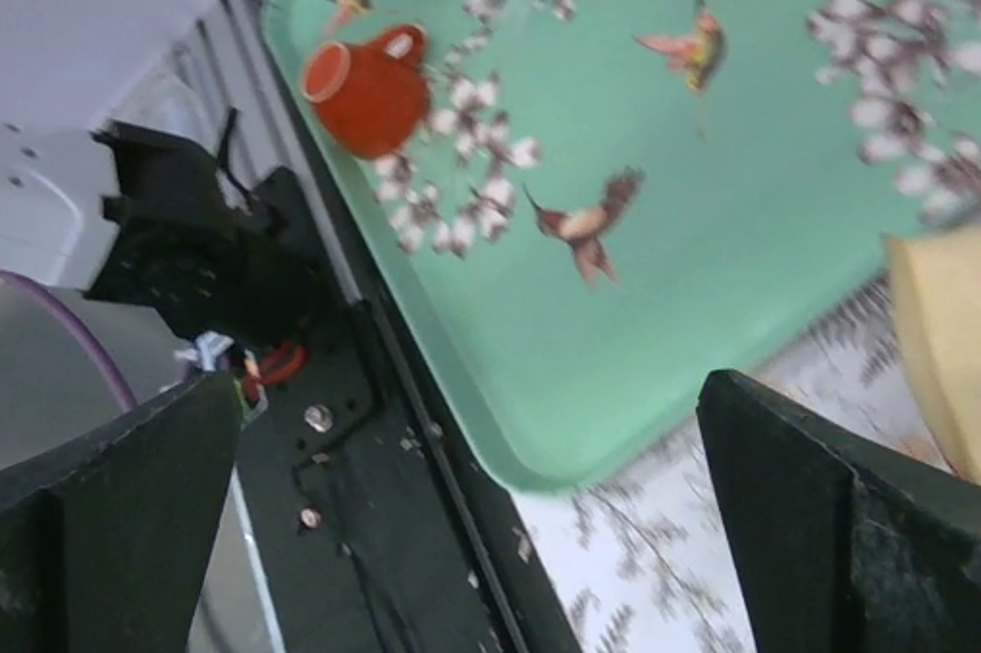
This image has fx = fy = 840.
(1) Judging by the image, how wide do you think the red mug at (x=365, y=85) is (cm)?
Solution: 7.1 cm
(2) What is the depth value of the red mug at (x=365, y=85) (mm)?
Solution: 475 mm
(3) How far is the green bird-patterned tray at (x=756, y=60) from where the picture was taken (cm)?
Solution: 38.9 cm
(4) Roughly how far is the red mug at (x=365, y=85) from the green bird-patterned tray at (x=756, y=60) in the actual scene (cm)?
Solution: 21.2 cm
